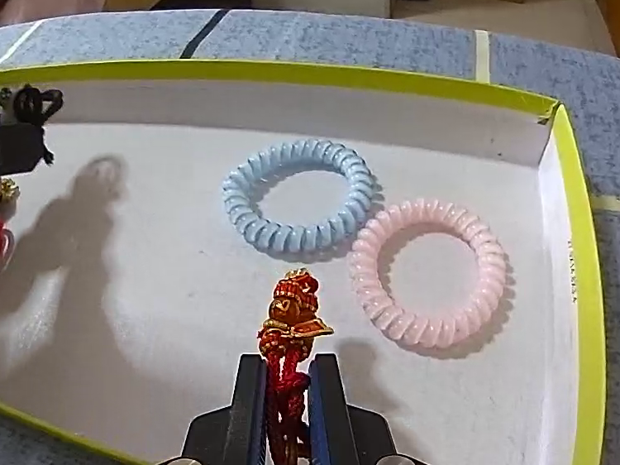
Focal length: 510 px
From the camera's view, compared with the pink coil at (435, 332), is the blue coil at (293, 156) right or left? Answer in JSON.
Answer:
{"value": "left"}
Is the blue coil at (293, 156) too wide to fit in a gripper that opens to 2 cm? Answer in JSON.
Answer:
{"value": true}
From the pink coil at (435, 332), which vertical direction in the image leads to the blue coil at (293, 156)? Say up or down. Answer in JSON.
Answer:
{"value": "up"}
